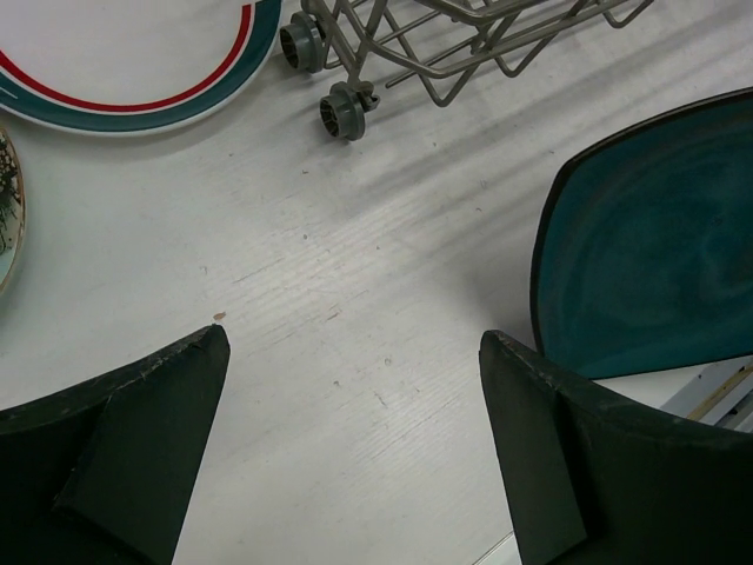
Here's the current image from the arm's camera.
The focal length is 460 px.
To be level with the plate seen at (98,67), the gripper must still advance 7.6 inches.
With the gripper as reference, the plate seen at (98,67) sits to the left.
